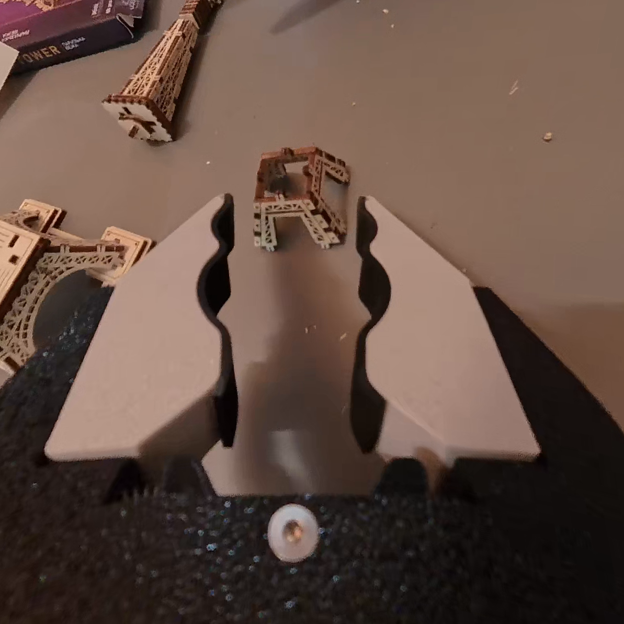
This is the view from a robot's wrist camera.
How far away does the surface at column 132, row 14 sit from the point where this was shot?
approximately 21.0 cm

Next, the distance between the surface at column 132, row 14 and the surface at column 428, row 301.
approximately 23.9 cm

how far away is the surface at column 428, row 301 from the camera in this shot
approximately 9.2 cm

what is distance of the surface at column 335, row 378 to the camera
approximately 15.7 cm

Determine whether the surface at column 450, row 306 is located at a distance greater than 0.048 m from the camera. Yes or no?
yes

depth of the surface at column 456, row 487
approximately 6.9 cm

